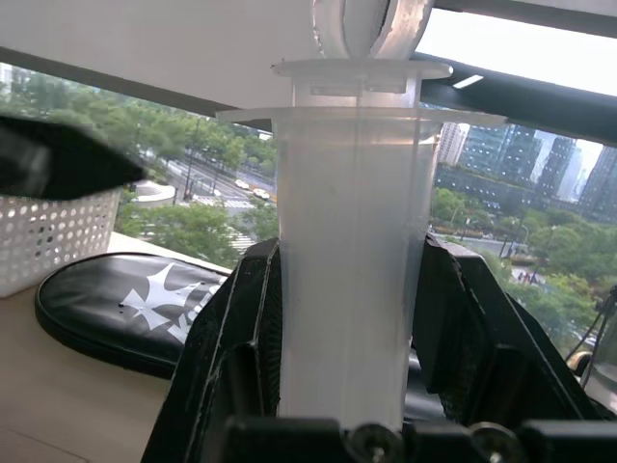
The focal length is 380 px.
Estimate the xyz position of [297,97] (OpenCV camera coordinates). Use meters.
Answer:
(-0.001, -0.029, 0.085)

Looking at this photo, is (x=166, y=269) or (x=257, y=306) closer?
(x=257, y=306)

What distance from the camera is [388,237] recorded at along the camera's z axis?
0.083 metres

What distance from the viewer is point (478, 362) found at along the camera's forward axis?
6.3 centimetres

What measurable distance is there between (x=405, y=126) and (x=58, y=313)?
14.63 inches

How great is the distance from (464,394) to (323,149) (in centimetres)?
5.4

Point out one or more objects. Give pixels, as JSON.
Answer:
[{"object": "clear barrel", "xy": [349, 254]}]

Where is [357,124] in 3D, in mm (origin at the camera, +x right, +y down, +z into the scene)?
(11, -21, 77)

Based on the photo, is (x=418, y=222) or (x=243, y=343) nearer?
(x=243, y=343)

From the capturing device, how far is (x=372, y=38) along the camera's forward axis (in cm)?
8.3

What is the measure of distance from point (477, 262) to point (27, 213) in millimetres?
416

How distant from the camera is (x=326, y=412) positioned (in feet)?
0.307

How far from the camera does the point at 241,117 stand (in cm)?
9.0

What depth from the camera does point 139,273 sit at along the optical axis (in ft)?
1.449

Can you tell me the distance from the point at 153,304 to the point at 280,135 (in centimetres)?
35.2

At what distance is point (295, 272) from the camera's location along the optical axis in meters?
0.090

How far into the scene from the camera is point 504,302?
6.6 centimetres

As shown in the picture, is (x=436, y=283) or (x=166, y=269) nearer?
(x=436, y=283)
